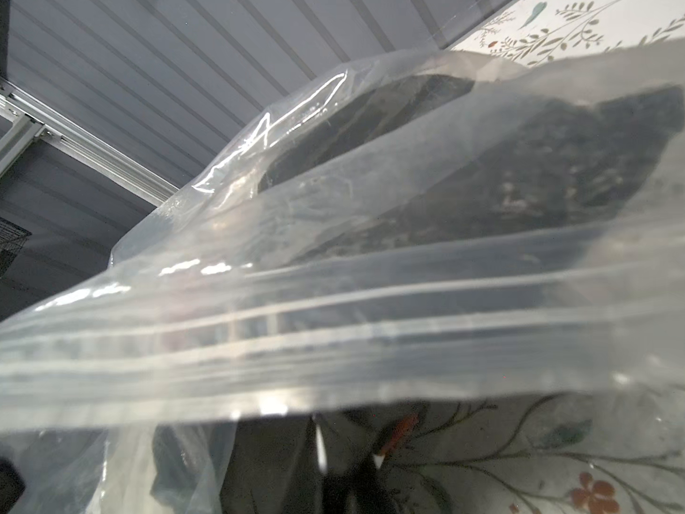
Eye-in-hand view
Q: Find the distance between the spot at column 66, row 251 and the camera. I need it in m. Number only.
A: 0.603
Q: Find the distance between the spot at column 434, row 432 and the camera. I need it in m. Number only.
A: 0.192
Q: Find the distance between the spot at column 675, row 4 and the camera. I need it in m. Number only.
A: 0.207
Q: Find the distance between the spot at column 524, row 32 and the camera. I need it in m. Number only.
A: 0.291
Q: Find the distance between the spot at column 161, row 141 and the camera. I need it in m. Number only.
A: 0.632
